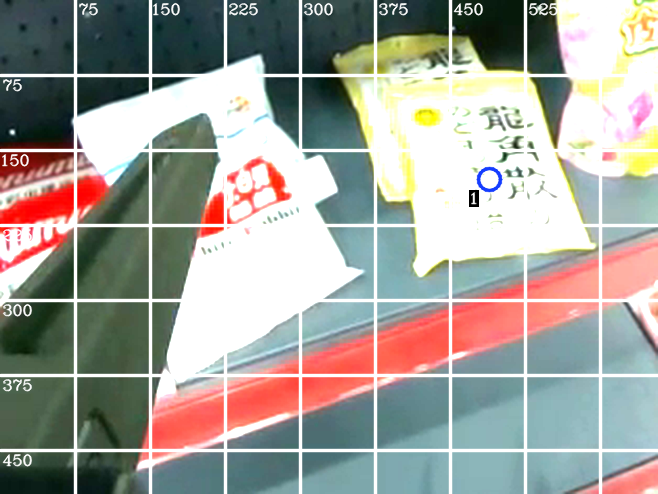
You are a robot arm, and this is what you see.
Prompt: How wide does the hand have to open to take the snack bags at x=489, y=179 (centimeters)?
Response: 12

